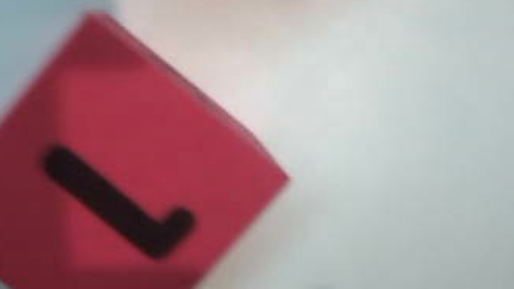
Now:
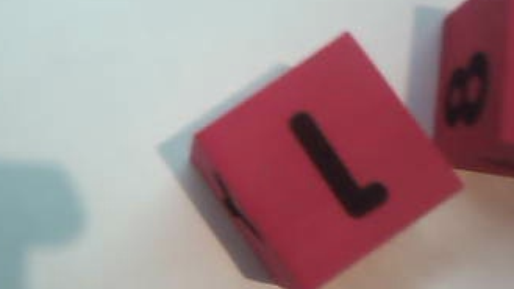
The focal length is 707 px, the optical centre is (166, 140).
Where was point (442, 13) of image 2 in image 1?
out of view
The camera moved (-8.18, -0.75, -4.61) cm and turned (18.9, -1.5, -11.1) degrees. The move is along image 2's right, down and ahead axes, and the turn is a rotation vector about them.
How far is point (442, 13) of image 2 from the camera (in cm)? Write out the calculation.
In image 1: out of view, so can't triangulate
Depth ≈ 24.1 cm
